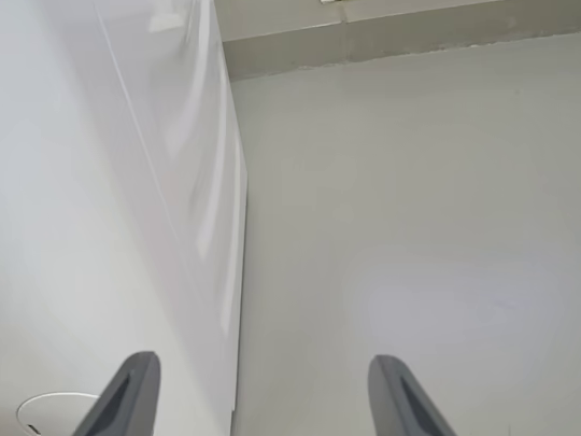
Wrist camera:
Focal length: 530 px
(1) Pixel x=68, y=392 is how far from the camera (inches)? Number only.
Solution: 14.2
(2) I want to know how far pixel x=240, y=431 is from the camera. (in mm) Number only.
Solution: 468
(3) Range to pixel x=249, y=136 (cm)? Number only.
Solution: 86.9
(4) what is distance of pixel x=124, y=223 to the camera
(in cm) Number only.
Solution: 26.2
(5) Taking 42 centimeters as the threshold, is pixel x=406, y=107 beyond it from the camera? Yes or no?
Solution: Yes.
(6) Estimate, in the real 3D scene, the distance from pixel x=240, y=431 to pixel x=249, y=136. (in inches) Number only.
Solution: 20.3
